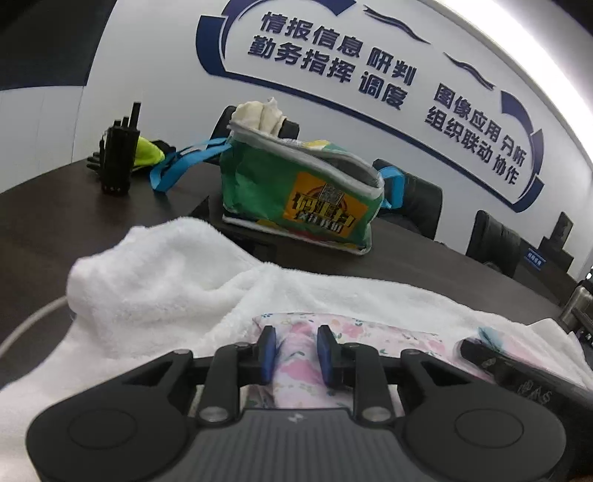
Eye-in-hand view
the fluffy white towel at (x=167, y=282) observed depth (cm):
19
